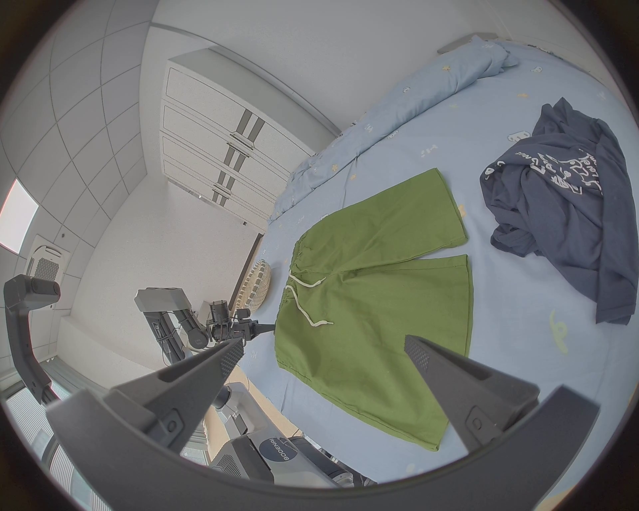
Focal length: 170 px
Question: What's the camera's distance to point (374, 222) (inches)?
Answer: Estimated at 15.4 inches.

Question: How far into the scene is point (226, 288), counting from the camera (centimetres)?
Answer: 318.4 centimetres from the camera.

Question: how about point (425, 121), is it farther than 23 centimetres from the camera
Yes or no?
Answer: Yes.

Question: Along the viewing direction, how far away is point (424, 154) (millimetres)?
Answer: Maybe 367 millimetres.

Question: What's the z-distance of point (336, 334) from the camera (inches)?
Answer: It's roughly 13.1 inches from the lens.

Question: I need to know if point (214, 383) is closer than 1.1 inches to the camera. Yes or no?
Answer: No.

